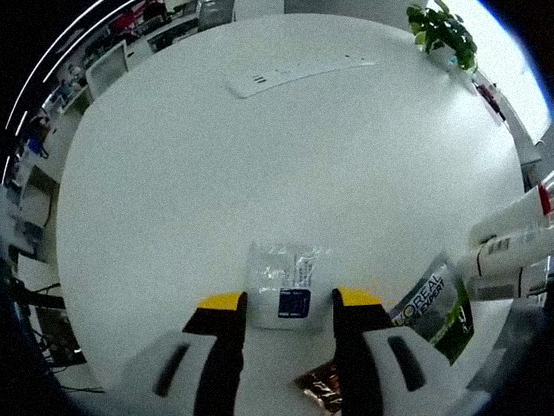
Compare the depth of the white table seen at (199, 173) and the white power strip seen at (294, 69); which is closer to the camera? I'd say the white table.
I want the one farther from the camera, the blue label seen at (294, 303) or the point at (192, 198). The point at (192, 198) is further away.
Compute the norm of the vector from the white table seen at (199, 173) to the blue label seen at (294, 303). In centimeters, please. Roughly 13.8cm.
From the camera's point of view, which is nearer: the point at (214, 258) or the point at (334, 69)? The point at (214, 258) is the nearer one.
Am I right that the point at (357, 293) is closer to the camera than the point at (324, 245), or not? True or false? true
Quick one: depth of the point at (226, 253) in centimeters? Depth: 13.3cm.
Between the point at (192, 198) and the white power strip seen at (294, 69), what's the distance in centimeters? They're about 23.4cm apart.
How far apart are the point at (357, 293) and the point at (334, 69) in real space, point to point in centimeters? Approximately 30.2cm.
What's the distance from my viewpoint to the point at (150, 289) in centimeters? That's 12.1cm.
